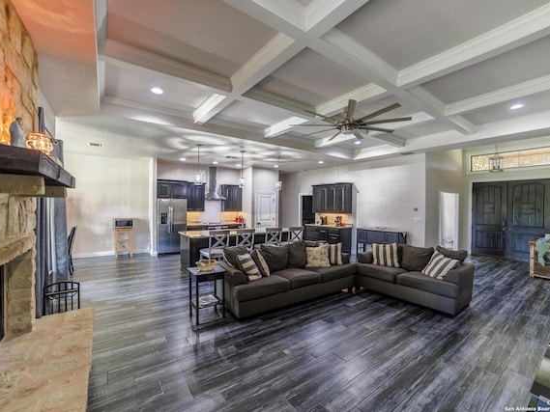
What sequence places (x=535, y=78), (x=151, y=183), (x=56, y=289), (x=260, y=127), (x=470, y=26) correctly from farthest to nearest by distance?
1. (x=151, y=183)
2. (x=260, y=127)
3. (x=56, y=289)
4. (x=535, y=78)
5. (x=470, y=26)

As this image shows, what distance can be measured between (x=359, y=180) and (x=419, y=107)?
463cm

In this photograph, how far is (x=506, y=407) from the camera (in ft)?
6.61

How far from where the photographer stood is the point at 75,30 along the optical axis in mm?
1920

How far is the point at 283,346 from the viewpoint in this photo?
9.37 feet

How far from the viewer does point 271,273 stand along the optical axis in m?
4.17

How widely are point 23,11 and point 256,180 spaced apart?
25.0ft

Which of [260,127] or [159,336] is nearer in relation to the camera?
[159,336]

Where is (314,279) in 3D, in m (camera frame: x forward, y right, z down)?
(4.11, 0.64, 1.17)

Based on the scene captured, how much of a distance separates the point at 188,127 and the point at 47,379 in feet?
12.7

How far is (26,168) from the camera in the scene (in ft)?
3.95

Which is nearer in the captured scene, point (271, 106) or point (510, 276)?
point (271, 106)

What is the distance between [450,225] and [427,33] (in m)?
7.75

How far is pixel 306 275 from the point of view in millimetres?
4072

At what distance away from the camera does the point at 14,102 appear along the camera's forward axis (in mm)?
1798

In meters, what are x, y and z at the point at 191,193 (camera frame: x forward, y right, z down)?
(8.62, -2.75, -0.42)

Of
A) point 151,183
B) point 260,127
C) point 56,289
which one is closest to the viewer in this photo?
point 56,289

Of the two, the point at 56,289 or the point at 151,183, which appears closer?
the point at 56,289

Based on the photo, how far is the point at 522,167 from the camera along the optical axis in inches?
284

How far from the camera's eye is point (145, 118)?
4.23 meters

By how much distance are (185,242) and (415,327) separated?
16.0 feet

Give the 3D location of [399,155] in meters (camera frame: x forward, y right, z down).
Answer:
(7.13, 3.48, -1.40)

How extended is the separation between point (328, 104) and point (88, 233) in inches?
286
